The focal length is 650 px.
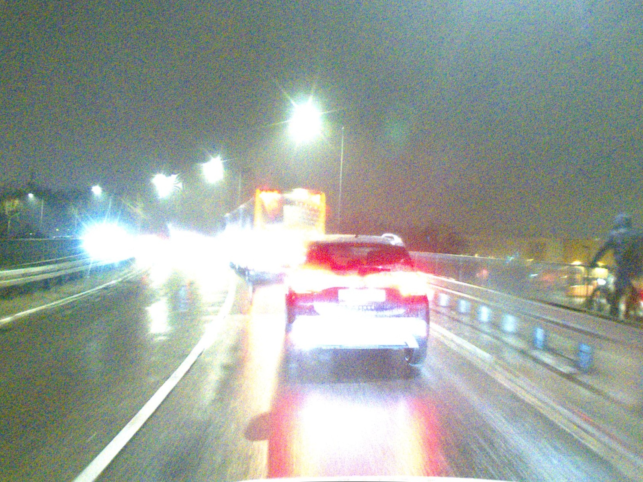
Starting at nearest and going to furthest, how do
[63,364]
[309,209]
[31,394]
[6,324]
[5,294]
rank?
[31,394] < [63,364] < [6,324] < [5,294] < [309,209]

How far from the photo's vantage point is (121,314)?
13179 mm

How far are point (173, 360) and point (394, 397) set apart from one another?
3.09 metres

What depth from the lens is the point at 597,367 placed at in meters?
7.25

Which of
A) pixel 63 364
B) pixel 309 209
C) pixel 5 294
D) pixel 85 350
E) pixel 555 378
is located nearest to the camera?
pixel 555 378

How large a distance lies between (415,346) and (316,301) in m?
1.15

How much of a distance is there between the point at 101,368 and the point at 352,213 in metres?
3.68

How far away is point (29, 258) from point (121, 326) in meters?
14.8

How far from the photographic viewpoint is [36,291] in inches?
619

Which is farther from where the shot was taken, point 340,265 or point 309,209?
point 309,209

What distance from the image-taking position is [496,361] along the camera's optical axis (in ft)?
26.6

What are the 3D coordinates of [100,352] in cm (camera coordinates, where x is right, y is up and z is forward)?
(-301, -145, 903)

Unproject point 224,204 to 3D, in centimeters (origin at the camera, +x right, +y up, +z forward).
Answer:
(-1125, 408, 7616)

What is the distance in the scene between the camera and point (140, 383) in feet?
23.4

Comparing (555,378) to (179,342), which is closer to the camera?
(555,378)

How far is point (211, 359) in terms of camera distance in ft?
27.8

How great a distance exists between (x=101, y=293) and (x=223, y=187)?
58176 millimetres

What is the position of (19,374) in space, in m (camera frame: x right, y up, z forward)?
(-3.45, -1.46, 7.58)

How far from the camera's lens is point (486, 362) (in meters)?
8.29

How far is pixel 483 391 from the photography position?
658cm

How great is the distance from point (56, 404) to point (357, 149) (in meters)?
3.80

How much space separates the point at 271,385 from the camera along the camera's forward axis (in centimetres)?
686

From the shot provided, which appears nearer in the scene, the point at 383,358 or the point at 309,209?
the point at 383,358
